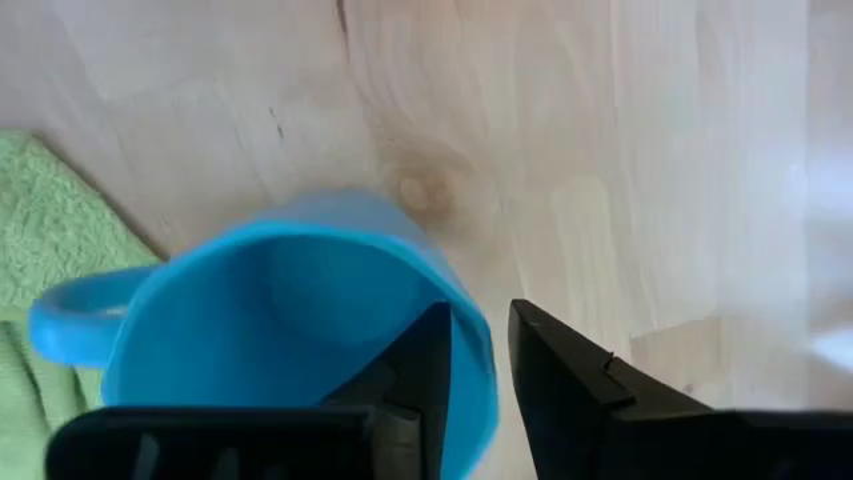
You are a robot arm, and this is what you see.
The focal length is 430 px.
With the gripper as reference, the handle sits to the left.
With the gripper as reference, the green cloth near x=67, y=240 sits to the left.
The forward distance from the fingertips along the gripper's pointing direction to the light blue mug is 2.8 cm.
